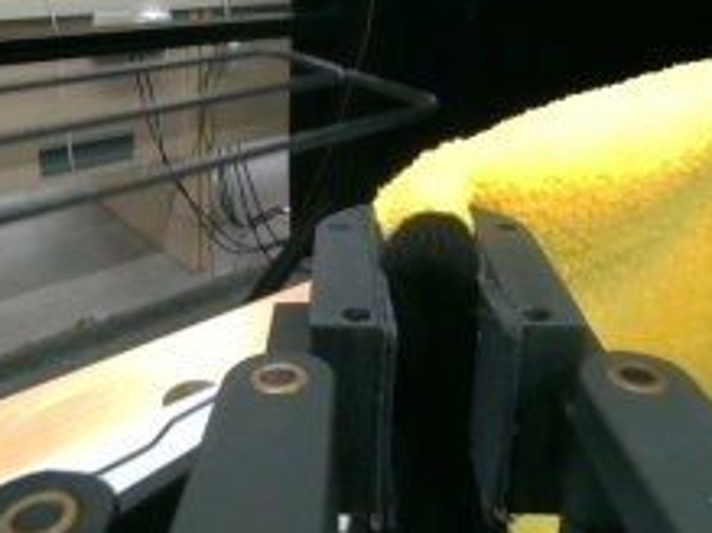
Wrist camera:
Say the depth of point x=219, y=294. (Unit: metres) Answer in JSON.
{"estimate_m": 1.8}

Quick one: depth of point x=521, y=1 in metres? Answer in JSON.
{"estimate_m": 1.3}

Estimate depth: point x=196, y=242. (Unit: metres) Answer in JSON.
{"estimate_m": 1.8}

Depth to point x=268, y=229, please. (Unit: metres) Answer in JSON.
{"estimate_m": 2.0}

Work out how far point x=300, y=30 is from the camera's viewpoint. (Unit: metres) Answer in JSON.
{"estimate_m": 1.3}

Compute the depth of point x=492, y=105 in camera coordinates. (Unit: metres) Answer in JSON.
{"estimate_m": 1.4}

